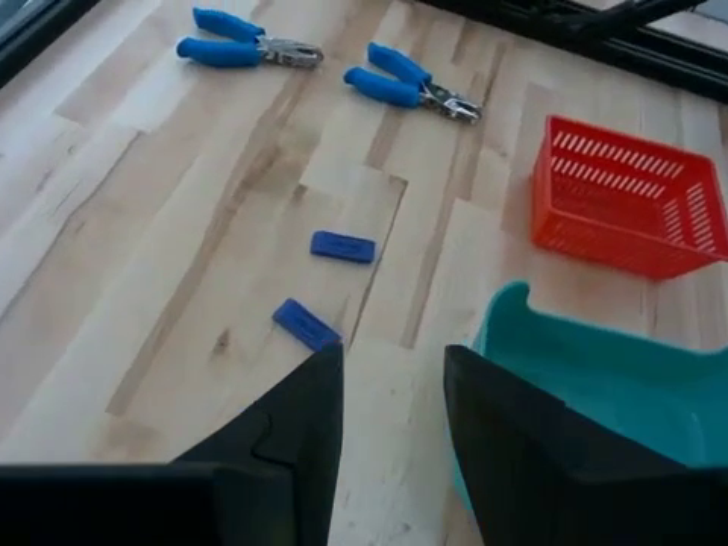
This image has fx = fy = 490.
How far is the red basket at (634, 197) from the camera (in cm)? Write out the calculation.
Actual span ≈ 11.9 cm
Edge pixels: (619, 269), (653, 141)
Span in the image = √((653 − 619)² + (269 − 141)²) = 132 px
Depth = focal length × actual span / span in the image = 490 × 11.9 / 132 = 44.2 cm
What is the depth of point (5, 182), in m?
0.377
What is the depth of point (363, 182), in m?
0.429
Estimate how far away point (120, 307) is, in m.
0.340
